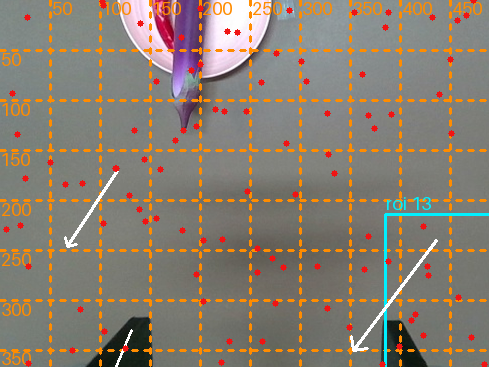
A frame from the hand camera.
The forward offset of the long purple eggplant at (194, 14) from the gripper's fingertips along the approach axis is 34.2cm.
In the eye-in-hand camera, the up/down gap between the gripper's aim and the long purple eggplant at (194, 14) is 23.8cm up.
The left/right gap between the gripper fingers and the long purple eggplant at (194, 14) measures 11.3cm to the left.
